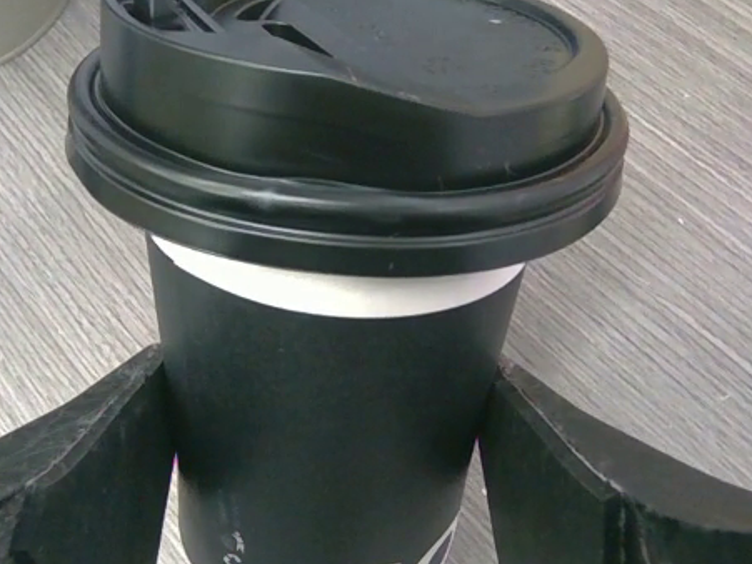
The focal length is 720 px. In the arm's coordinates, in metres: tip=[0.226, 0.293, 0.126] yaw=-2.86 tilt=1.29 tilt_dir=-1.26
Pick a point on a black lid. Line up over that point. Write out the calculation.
Black lid: at (344, 117)
Where the gripper would land: (328, 371)
Error right in the picture: about 0.013 m
Error up in the picture: about 0.008 m
Picture right, in the arm's axes = (cos(yaw), sin(yaw)) = (cos(-2.86), sin(-2.86)) = (-0.961, -0.278)
Picture up, in the arm's axes = (-sin(yaw), cos(yaw)) = (0.278, -0.961)
Move = error right * picture right + error up * picture up = 0.013 * (-0.961, -0.278) + 0.008 * (0.278, -0.961) = (-0.010, -0.011) m
Target = tip + move = (0.226, 0.293) + (-0.010, -0.011) = (0.216, 0.282) m
Length of the move = sqrt((-0.010)^2 + (-0.011)^2) = 0.015 m
Lined up before moving (within 0.02 m)? 0.015 < 0.02, so yes
